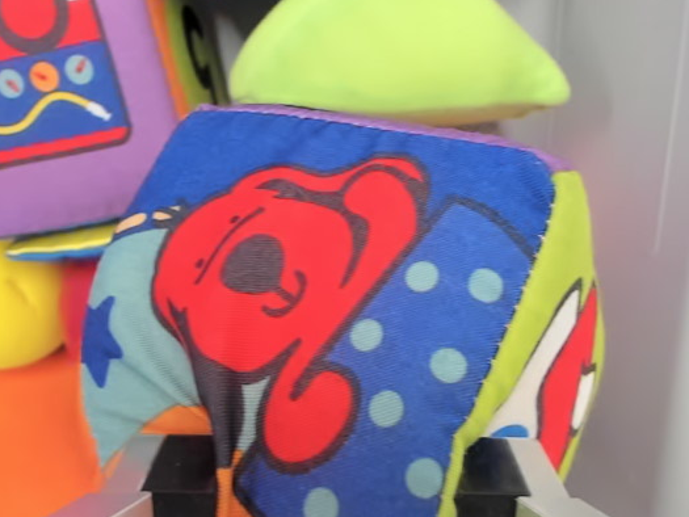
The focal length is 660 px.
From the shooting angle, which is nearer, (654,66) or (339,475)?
(339,475)

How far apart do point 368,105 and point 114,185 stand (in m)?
0.081

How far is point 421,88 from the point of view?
0.191 meters

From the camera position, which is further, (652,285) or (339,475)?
(652,285)

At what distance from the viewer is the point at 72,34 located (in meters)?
0.191

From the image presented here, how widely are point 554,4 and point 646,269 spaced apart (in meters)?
0.109

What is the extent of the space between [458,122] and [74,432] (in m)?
0.206

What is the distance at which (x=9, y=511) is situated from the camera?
27.6 cm

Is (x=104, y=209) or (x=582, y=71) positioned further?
(x=582, y=71)

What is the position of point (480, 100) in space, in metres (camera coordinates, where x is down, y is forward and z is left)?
(-0.046, 0.194, -0.039)

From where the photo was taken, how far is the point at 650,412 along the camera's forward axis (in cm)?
19.7

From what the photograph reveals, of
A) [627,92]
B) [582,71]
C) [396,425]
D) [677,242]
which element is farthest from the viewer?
[582,71]

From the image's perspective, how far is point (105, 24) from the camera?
0.191 m

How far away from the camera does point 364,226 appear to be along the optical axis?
4.24 inches

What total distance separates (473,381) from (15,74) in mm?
164

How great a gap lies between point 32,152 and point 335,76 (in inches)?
3.68

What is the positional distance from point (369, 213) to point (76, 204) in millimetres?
132

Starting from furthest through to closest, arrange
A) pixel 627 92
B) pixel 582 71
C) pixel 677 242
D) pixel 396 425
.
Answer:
pixel 582 71 > pixel 627 92 > pixel 677 242 > pixel 396 425

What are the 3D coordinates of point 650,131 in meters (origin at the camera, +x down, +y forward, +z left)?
(-0.036, 0.192, -0.087)

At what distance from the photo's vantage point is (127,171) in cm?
20.3

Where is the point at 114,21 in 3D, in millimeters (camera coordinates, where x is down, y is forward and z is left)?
(-67, 191, 65)

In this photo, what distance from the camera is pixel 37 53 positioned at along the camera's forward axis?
7.57 inches

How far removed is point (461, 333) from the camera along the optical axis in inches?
3.98
